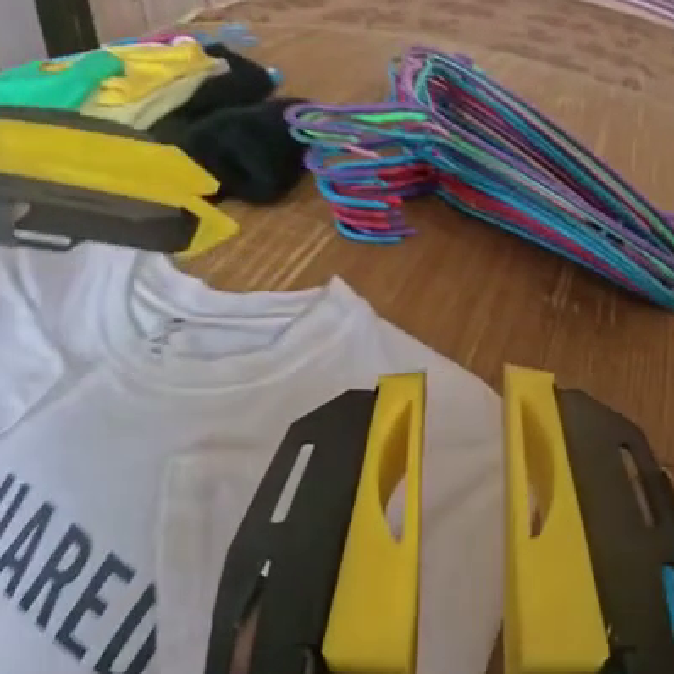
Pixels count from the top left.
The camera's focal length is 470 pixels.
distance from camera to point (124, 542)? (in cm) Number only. 35.9
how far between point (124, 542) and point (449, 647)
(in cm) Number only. 27.1
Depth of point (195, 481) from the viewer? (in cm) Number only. 38.4
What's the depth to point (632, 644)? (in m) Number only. 0.048
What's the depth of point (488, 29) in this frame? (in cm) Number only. 129.8
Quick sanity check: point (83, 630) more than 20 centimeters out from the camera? Yes.
